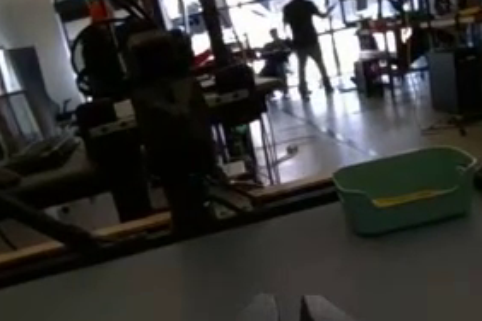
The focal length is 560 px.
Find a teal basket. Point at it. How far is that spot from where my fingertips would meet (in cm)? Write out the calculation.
Where the fingertips would meet: at (294, 319), depth ≈ 10.9 cm
Teal basket: at (431, 195), depth ≈ 62.2 cm
Forward = object depth - fingertip depth = 62.2 - 10.9 = 51.3 cm
Right of the fingertips ≈ 20.4 cm
Down from the fingertips ≈ -5.2 cm
Straight-line distance = √(forward² + right² + down²) = √(51.3² + 20.4² + (-5.2)²) = 55.5 cm
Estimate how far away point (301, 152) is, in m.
4.19
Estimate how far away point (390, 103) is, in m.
5.14
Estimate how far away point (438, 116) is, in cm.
452.1
